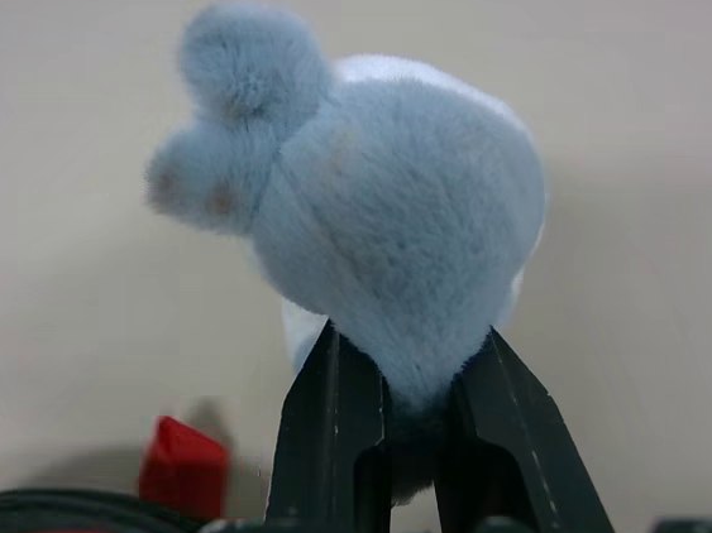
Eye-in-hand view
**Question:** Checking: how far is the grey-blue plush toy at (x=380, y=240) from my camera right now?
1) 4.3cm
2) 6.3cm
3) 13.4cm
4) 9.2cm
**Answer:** 2

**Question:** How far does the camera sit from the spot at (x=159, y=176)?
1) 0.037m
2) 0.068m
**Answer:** 2

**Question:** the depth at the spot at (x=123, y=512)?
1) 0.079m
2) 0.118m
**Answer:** 2

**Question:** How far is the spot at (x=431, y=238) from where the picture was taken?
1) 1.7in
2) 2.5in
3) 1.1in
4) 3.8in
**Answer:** 2

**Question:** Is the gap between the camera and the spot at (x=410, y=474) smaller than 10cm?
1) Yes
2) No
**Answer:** 1

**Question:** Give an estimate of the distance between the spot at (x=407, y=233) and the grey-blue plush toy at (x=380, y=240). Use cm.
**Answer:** 0.4cm.

